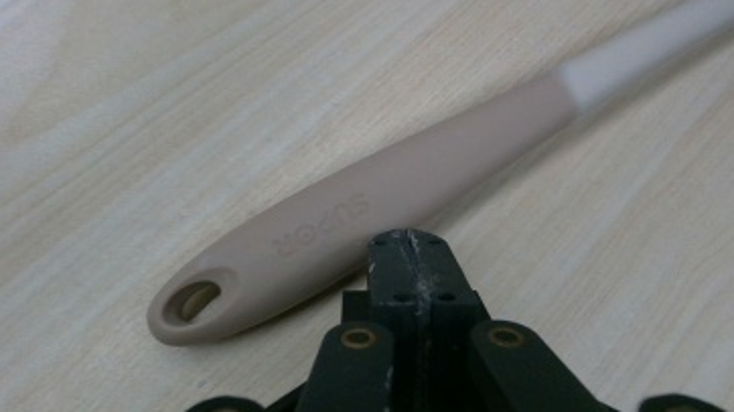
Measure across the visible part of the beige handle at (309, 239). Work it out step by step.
Real size ≈ 13.2 cm
Opposite edges: (153, 334), (563, 88)
Size in the image = √((563 - 153)² + (334 - 88)²) = 478 px
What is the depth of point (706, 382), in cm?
12.5
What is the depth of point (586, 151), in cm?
13.6
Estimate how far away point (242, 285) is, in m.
0.108
